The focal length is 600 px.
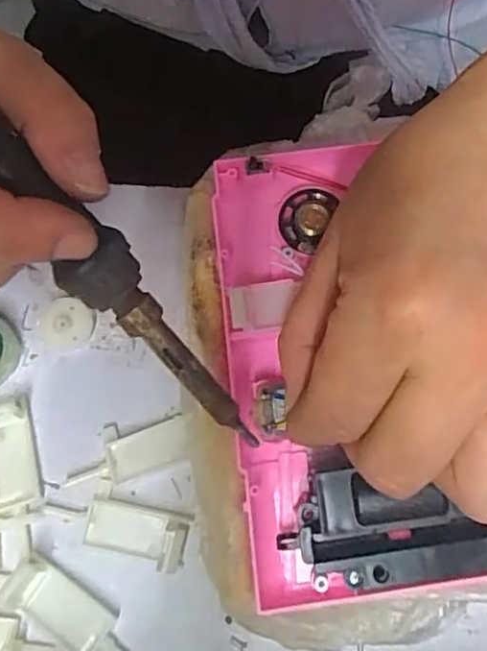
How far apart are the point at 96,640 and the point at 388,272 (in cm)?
18.8

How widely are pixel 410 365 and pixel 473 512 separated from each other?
0.046 m

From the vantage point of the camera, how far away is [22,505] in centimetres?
26.3

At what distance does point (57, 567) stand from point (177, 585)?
1.84 inches

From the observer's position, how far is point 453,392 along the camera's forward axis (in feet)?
0.502

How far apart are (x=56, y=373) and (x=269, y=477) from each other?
0.350ft

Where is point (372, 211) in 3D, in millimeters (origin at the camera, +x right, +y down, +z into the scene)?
(37, -33, 164)

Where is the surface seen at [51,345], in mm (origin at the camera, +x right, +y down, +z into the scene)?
(-84, 5, 278)

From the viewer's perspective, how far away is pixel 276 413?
22.0 centimetres

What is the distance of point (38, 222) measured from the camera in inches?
6.11

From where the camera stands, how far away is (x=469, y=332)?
0.144 meters

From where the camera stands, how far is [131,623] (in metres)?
0.258

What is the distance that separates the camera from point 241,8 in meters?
0.238

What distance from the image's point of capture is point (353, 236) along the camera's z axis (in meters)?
0.168

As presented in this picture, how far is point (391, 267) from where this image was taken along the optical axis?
0.149m

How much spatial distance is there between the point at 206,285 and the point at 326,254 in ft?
0.209

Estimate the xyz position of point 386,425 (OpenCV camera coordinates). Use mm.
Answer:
(39, 25, 166)

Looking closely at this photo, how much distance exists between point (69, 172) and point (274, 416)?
0.109 metres
